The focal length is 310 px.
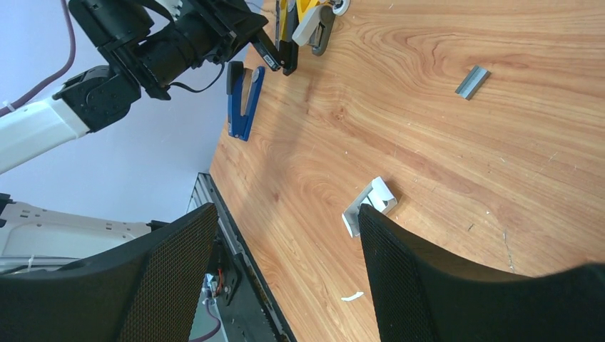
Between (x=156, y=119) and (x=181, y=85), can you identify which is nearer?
(x=181, y=85)

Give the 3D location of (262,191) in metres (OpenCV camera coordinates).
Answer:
(-0.063, 0.038, 0.529)

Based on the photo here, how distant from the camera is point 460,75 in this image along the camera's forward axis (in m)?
0.265

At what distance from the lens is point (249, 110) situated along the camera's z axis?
61.0 cm

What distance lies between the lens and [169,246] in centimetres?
9.3

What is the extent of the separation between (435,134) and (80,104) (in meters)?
0.397

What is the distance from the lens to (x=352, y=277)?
1.076ft

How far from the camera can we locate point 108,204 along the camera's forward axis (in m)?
0.774

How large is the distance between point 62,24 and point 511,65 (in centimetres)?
75.0

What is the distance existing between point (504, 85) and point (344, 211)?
0.183 m

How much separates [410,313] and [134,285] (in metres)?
0.069

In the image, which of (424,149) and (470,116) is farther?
(424,149)

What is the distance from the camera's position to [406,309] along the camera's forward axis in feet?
0.266

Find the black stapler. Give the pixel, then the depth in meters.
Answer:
(289,55), 0.492 meters

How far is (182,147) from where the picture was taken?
2.596 ft

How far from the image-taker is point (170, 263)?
0.308ft

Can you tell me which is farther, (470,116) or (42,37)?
(42,37)

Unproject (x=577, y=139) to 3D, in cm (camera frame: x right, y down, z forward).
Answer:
(17.5, -1.9, 19.2)
